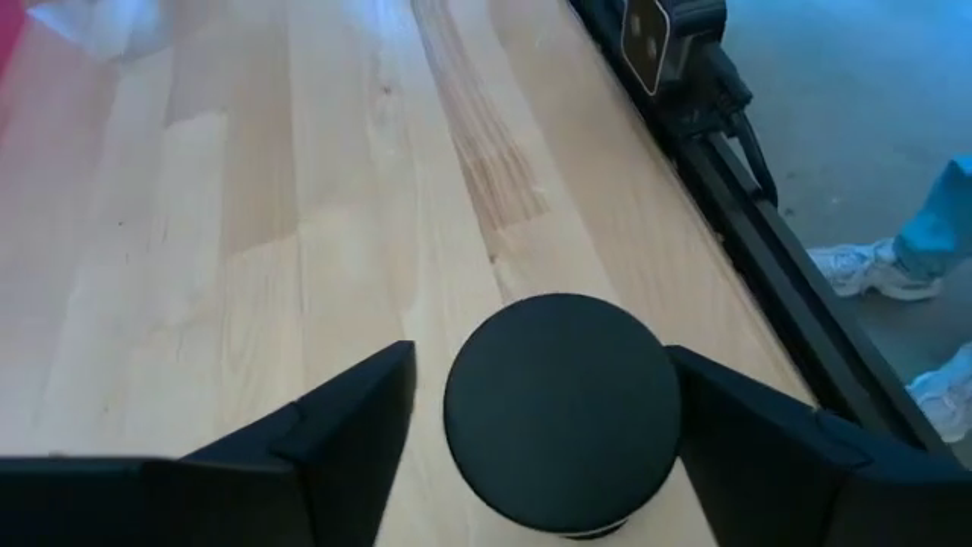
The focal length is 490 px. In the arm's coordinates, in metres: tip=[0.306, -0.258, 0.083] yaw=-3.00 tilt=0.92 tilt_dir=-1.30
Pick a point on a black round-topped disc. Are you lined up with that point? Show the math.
Black round-topped disc: at (561, 411)
Where the gripper would land if lowered vertically: (536, 364)
Gap right in the image ~ 0.005 m
Gap up in the image ~ -0.014 m
Image right, in the arm's axes = (cos(yaw), sin(yaw)) = (cos(-3.00), sin(-3.00)) = (-0.990, -0.141)
Image up, in the arm's axes = (-sin(yaw), cos(yaw)) = (0.141, -0.990)
Move = gap right * image right + gap up * image up = 0.005 * (-0.990, -0.141) + (-0.014) * (0.141, -0.990) = (-0.007, 0.013) m
Target = tip + move = (0.306, -0.258) + (-0.007, 0.013) = (0.299, -0.245) m
Distance to move = sqrt((-0.007)**2 + 0.013**2) = 0.015 m
Lined up (within 0.02 m)? 0.015 < 0.02, so yes
